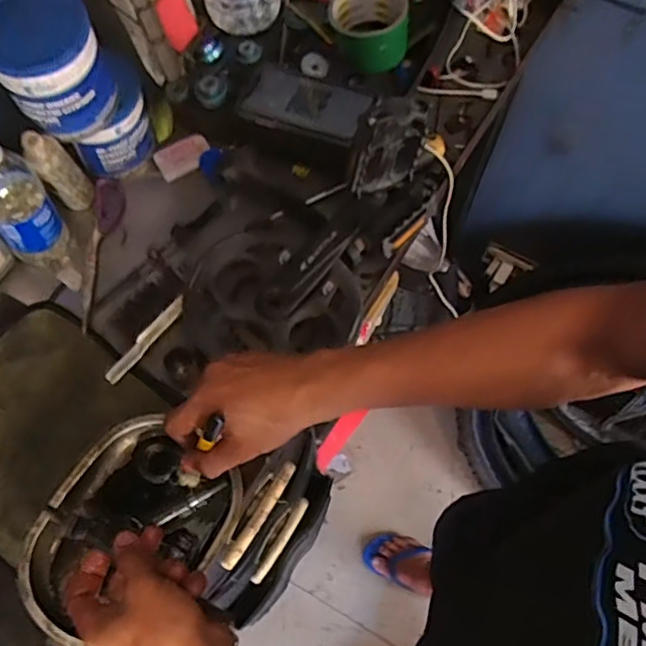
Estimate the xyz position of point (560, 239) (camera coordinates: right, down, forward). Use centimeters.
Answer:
(45.4, -15.1, 120.3)

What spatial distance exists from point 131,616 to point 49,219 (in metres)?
0.44

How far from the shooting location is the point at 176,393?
63.9 centimetres

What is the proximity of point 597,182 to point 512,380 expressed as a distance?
76.8 cm

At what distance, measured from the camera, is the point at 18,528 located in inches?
21.95

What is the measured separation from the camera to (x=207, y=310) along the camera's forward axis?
632mm

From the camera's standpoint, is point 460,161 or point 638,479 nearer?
point 638,479

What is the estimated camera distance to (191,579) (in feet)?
1.42

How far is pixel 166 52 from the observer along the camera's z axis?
71.2 centimetres

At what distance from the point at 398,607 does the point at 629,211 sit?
3.054 feet

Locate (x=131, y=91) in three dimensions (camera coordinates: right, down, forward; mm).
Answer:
(-211, -248, 713)

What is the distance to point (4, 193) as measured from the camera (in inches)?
23.88

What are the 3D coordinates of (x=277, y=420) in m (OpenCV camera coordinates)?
(-0.035, 0.077, 0.466)

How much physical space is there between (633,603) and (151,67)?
0.70 m

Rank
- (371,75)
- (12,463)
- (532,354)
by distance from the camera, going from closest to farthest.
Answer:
(532,354)
(12,463)
(371,75)

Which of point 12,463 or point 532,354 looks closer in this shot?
point 532,354

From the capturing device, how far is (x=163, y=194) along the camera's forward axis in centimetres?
78.9

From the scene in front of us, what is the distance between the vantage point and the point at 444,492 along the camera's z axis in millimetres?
1415

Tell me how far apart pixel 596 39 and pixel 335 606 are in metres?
1.15

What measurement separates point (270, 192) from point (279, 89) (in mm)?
122

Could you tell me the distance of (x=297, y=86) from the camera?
739 millimetres

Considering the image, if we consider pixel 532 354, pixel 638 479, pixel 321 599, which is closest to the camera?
pixel 638 479

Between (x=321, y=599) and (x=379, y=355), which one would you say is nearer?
(x=379, y=355)
